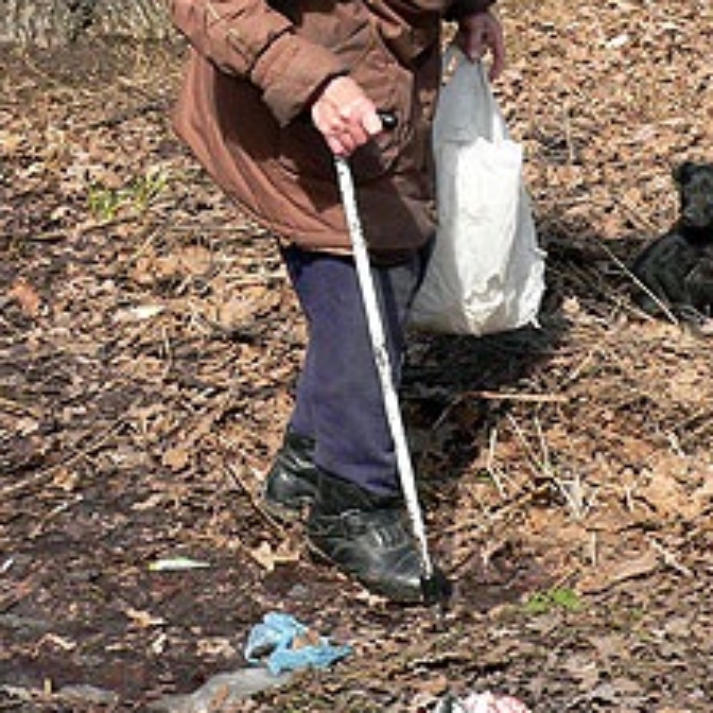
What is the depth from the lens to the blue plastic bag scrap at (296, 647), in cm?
440.4
